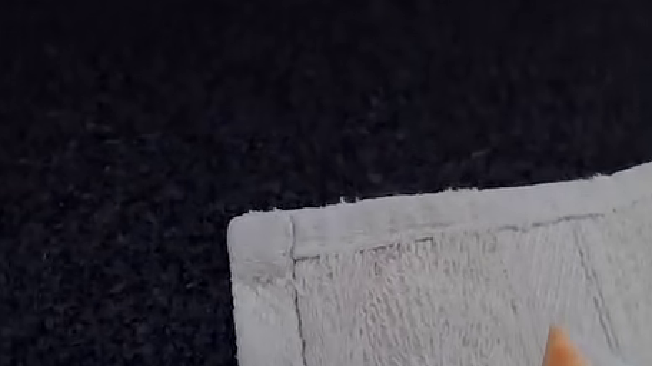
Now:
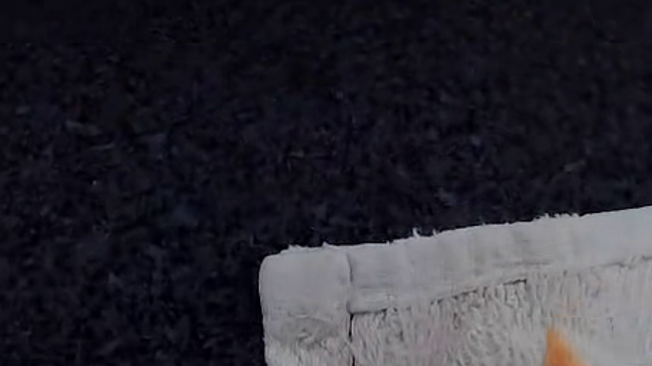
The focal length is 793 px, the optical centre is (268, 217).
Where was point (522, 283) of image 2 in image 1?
[429, 240]
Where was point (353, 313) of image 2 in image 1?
[296, 259]
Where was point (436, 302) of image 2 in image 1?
[359, 252]
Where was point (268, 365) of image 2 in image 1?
[233, 297]
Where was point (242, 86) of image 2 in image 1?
[218, 96]
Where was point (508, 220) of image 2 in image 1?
[419, 193]
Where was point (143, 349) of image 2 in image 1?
[143, 288]
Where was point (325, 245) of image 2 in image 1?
[275, 209]
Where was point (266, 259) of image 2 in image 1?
[232, 220]
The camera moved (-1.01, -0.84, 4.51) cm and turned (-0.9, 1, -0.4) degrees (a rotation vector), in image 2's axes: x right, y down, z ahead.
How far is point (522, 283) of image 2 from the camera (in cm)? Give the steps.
In image 1: (429, 240)
Lens distortion: too large to triangulate
Estimated depth ~ 12.7 cm
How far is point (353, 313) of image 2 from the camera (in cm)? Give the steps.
In image 1: (296, 259)
Lens distortion: small
Without the rotation = (296, 259) rotated by (0.9, -1, 0.4) degrees = (282, 247)
Shift in x = 282 - 353 = -71 px
Pixels from centre = 282 - 268 = 14 px
Depth = (focal length * move right - pixels from centre * move ahead) / shift = (793 * (-1.01) - 14 * 4.51) / (-71) = (-800.93 - 63.14) / (-71) = -864.07 / (-71) = 12.2 cm
